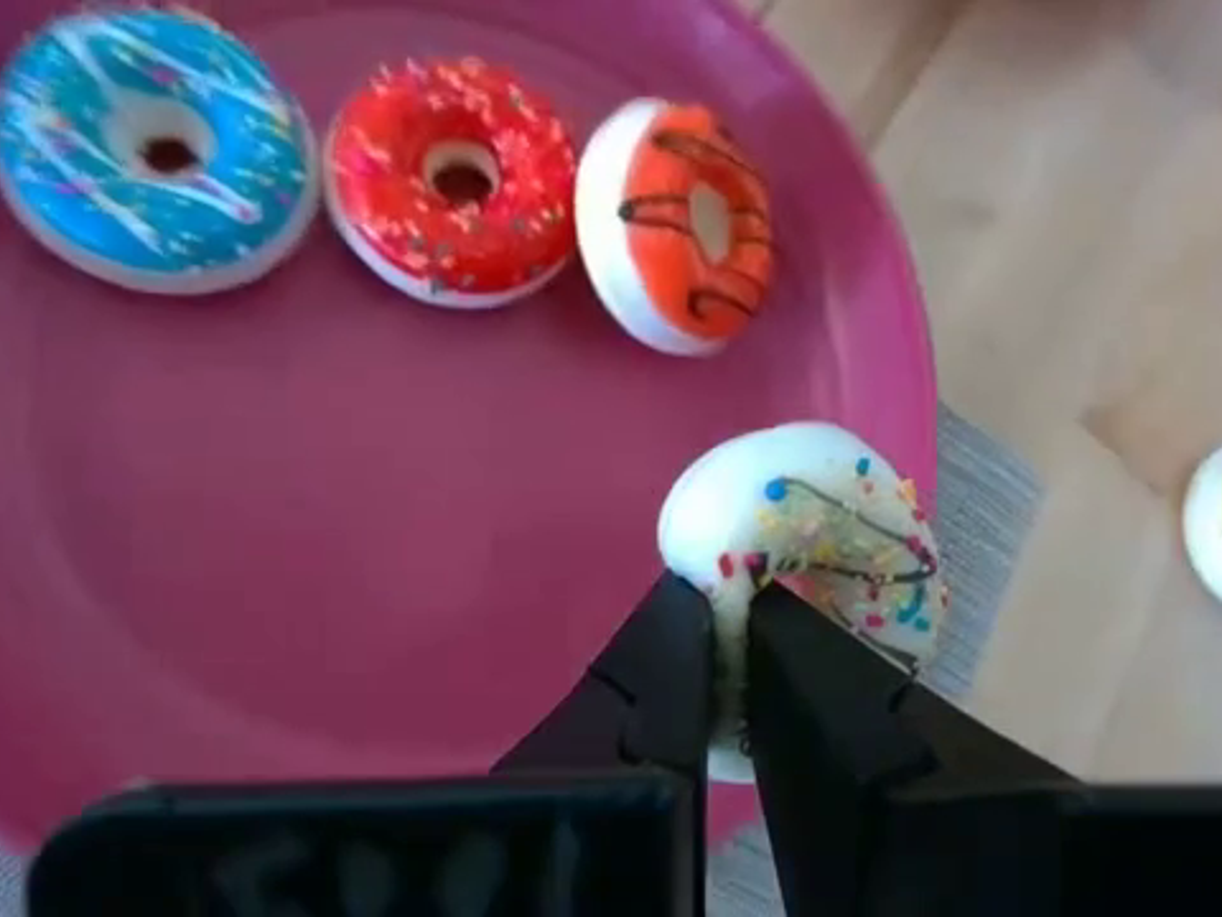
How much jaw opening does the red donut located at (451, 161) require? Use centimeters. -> 4.6 cm
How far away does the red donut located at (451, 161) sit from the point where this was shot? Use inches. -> 6.5 in
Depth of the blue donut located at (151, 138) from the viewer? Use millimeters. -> 144 mm
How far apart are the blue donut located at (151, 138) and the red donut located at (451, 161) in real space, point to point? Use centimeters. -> 5.2 cm
